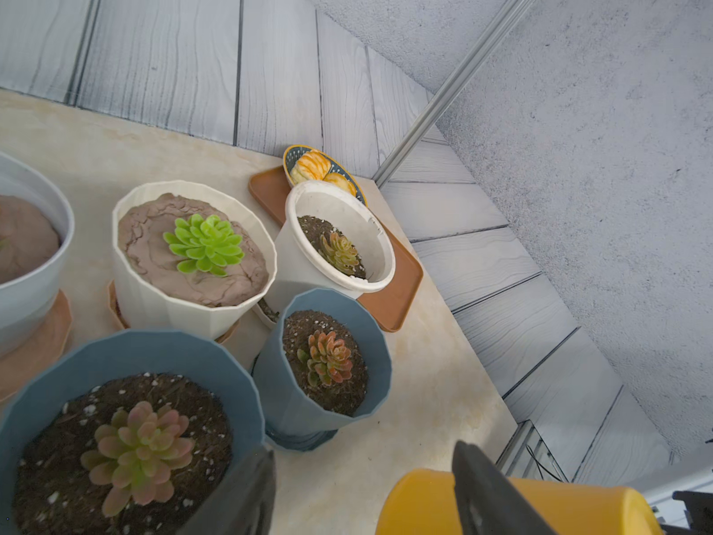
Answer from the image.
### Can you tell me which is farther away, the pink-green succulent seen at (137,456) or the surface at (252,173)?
Looks like the surface at (252,173).

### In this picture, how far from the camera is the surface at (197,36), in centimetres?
Close to 44.6 cm.

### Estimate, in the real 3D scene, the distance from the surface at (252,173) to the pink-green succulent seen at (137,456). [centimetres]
Roughly 47.1 cm.

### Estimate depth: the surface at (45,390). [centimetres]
The camera is 17.0 cm from the surface at (45,390).

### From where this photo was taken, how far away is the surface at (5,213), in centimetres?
Its depth is about 21.5 cm.

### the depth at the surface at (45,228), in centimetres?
22.8 cm or so.

